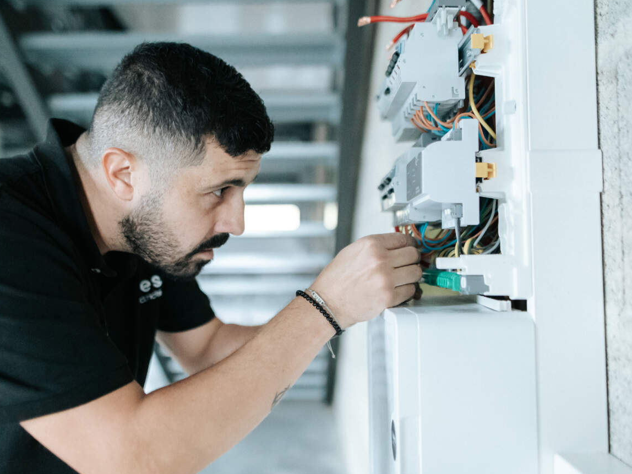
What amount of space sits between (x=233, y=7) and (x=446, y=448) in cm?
313

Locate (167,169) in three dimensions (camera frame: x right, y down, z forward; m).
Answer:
(-0.25, -0.11, 0.83)

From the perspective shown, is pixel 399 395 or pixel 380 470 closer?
pixel 399 395

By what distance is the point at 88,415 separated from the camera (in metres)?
0.61

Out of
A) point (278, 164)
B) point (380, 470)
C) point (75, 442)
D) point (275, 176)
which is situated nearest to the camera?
point (75, 442)

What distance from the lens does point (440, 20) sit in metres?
0.68

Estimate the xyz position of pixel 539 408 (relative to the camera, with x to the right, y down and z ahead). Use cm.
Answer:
(27, 21, 63)

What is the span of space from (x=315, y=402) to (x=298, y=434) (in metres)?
0.50

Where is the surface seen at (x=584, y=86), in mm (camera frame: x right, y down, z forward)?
(325, -184, 632)

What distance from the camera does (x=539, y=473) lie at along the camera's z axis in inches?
24.9

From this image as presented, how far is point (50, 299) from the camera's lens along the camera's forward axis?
631 mm

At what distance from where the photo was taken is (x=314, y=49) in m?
1.74

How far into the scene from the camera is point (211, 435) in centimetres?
66

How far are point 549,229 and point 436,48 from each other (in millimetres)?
282

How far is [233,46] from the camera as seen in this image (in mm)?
1677

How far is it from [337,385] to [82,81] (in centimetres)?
217

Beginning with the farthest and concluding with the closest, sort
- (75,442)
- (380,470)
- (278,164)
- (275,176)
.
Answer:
(275,176)
(278,164)
(380,470)
(75,442)

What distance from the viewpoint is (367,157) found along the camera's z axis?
183 centimetres

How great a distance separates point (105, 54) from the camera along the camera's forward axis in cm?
173

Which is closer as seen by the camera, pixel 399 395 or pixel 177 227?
pixel 399 395

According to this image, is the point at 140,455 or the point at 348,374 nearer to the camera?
the point at 140,455

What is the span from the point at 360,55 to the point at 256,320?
1676 millimetres

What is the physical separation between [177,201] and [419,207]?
405 millimetres
